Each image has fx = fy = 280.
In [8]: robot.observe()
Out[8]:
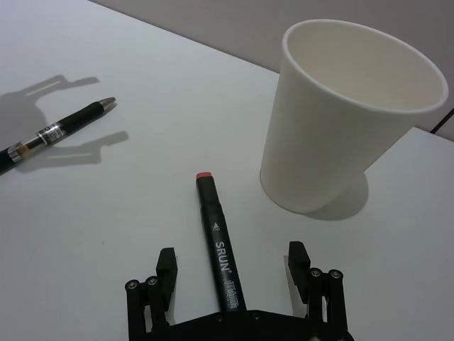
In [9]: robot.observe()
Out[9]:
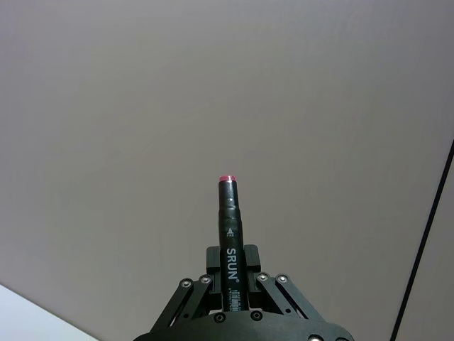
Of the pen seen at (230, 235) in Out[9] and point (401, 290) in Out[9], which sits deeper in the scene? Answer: point (401, 290) in Out[9]
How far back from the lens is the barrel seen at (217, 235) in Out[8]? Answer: 186 millimetres
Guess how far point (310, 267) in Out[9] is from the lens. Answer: 281 millimetres
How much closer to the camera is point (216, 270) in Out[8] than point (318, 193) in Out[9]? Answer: 108 millimetres
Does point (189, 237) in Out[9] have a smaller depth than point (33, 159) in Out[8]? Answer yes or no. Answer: no
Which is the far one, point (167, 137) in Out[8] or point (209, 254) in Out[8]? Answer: point (167, 137) in Out[8]
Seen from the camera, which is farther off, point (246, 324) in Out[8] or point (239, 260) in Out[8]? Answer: point (239, 260) in Out[8]
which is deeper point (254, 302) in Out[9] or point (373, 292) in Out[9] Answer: point (373, 292) in Out[9]
